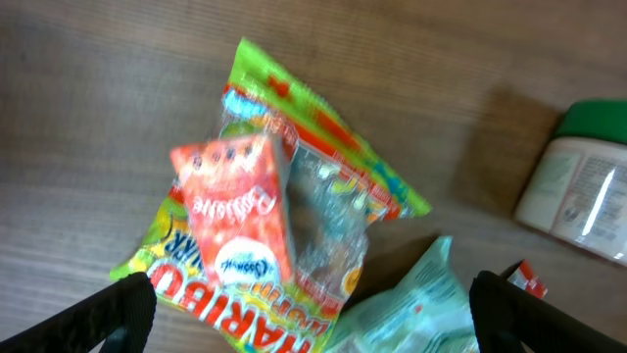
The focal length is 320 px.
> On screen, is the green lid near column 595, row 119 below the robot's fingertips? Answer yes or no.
No.
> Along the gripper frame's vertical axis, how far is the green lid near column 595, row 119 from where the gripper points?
Up: 23 millimeters.
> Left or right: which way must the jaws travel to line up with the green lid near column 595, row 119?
Right.
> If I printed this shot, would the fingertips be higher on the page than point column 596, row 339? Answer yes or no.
Yes.
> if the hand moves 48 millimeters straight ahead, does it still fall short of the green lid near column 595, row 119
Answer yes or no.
Yes.
